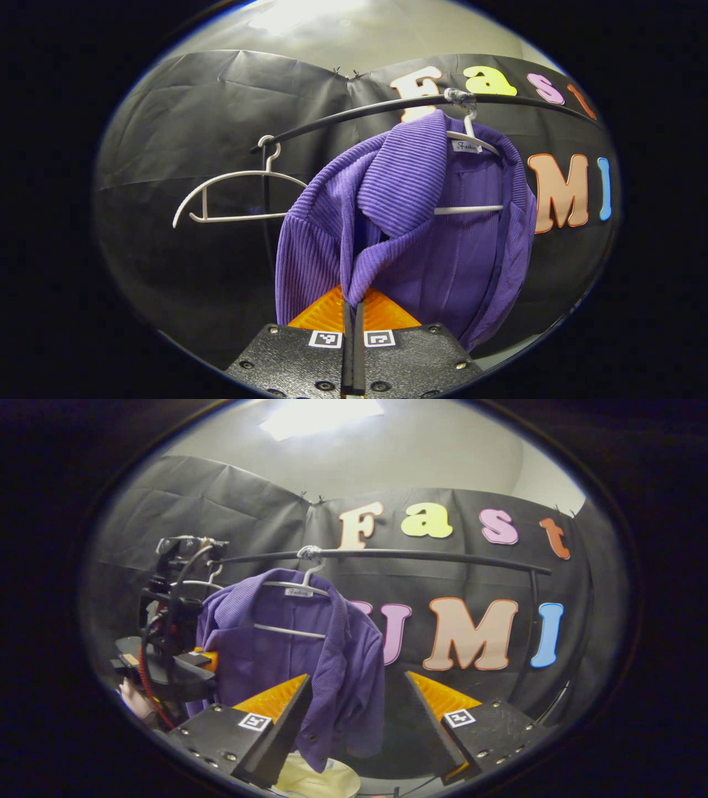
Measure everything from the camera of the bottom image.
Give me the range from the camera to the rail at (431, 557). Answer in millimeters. 279 mm.
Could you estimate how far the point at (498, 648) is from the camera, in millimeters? 463 mm.
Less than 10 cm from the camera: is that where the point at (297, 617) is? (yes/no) No.
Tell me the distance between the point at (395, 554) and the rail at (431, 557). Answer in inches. 2.6 in.
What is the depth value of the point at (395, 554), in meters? 0.296 m.
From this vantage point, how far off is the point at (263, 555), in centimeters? 36.4 cm.
